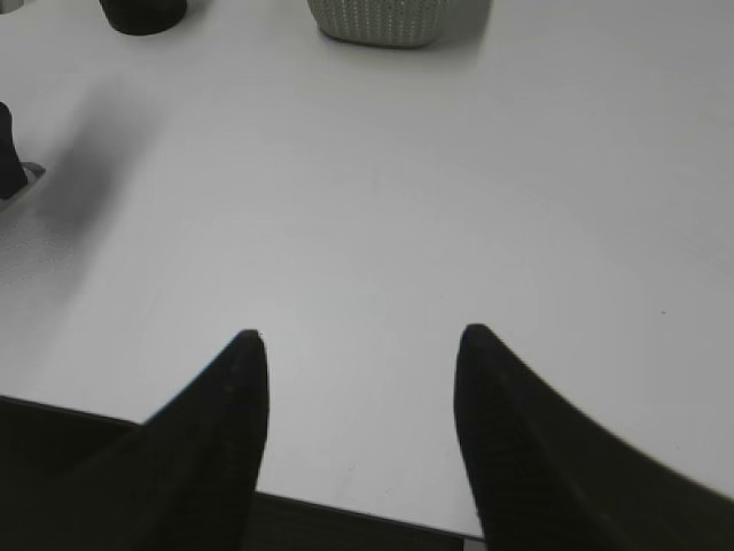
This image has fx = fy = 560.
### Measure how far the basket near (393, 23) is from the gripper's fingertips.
Measured from the fingertips, the basket near (393, 23) is 43.0cm away.

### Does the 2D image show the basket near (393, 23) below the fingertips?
No.

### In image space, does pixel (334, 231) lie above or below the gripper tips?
In the picture, pixel (334, 231) is above the gripper tips.

